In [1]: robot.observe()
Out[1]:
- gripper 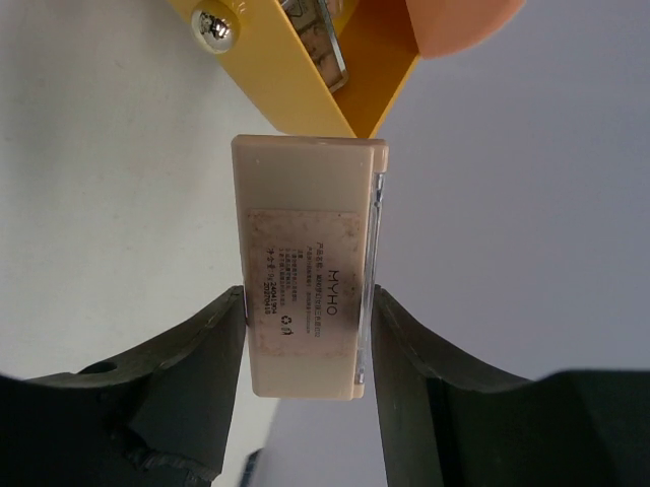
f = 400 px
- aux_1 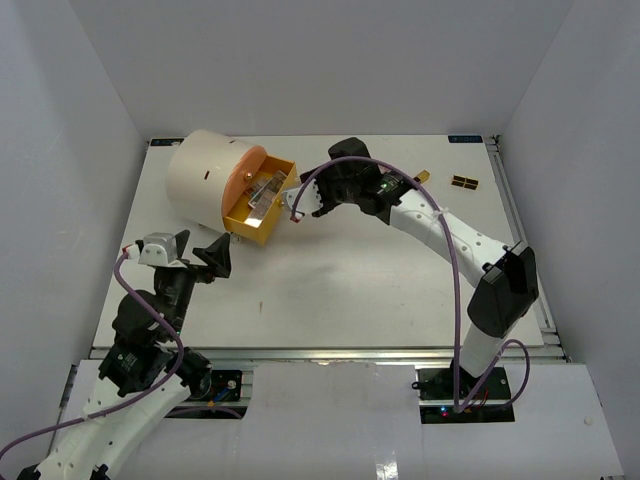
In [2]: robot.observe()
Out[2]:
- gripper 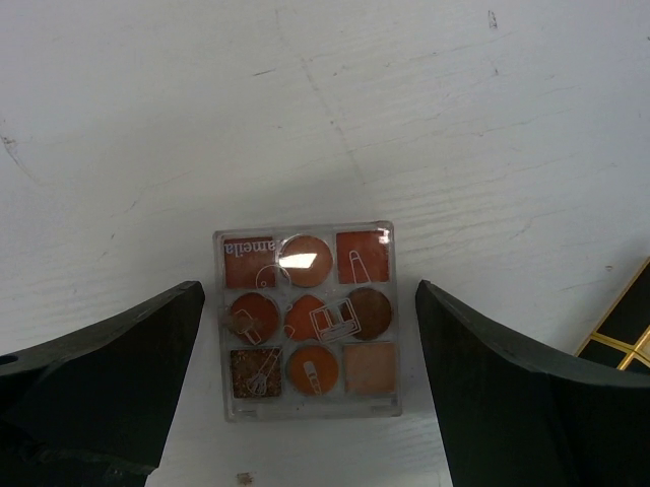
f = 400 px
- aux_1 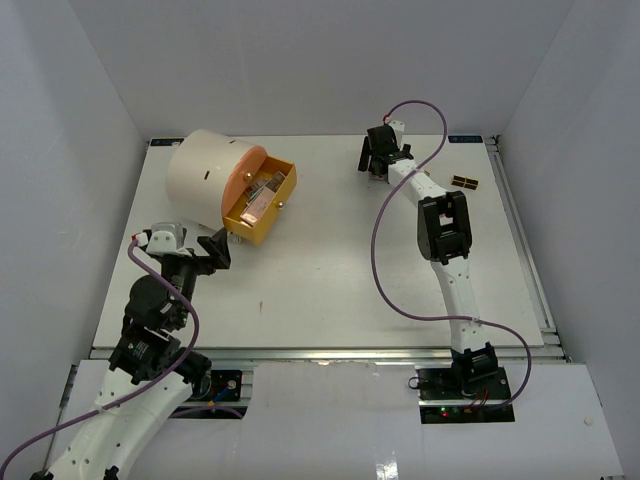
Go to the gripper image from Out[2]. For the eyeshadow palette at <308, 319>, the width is 6.6 cm.
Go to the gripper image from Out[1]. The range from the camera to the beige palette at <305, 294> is 13.1 cm.
